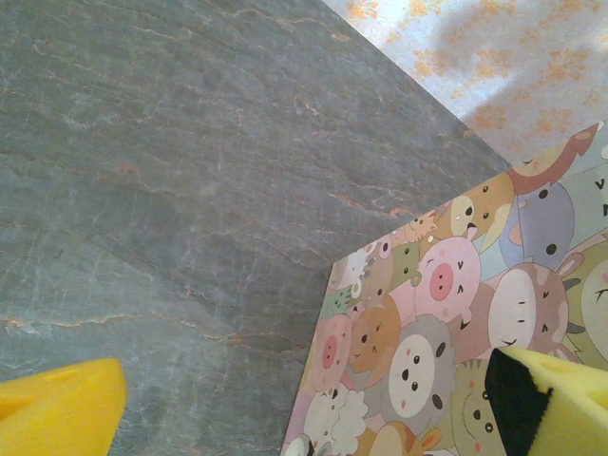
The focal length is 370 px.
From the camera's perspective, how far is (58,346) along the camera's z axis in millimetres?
267

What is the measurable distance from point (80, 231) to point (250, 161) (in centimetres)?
17.9

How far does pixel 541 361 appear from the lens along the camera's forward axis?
8.1cm

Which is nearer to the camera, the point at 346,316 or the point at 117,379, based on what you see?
the point at 117,379

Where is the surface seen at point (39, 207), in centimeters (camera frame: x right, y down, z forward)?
(-20.6, -1.7, 29.3)

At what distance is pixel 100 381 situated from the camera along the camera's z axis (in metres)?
0.084

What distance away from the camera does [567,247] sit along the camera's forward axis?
0.579 feet

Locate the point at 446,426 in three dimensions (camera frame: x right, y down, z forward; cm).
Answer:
(7.7, 10.3, 19.3)

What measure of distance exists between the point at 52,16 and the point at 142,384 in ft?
1.151

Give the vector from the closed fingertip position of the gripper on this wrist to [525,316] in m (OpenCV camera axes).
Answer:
(0.109, 0.008, 0.087)

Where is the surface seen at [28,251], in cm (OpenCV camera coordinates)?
(-20.5, 1.7, 27.9)

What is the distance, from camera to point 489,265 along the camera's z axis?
0.703 feet

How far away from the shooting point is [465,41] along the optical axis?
21.91 inches

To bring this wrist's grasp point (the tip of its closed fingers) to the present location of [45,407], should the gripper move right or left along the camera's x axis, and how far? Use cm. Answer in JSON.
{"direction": "left", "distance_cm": 4.8}

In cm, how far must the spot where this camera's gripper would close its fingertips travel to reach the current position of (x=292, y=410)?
27.0

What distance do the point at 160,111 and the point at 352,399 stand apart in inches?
12.55

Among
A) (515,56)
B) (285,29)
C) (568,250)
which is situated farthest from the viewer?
(515,56)

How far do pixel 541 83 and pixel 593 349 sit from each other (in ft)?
1.826

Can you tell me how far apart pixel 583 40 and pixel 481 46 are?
0.127 meters

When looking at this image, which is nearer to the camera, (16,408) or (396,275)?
(16,408)

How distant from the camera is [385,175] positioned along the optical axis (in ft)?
1.654

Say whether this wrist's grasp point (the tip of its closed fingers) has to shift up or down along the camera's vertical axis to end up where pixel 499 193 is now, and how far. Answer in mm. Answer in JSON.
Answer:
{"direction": "up", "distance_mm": 57}

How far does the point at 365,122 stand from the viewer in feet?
1.721

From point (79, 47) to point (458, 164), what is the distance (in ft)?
1.745

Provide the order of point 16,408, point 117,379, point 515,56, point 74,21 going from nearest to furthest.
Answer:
point 16,408 → point 117,379 → point 74,21 → point 515,56

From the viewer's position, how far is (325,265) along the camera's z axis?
1.326ft
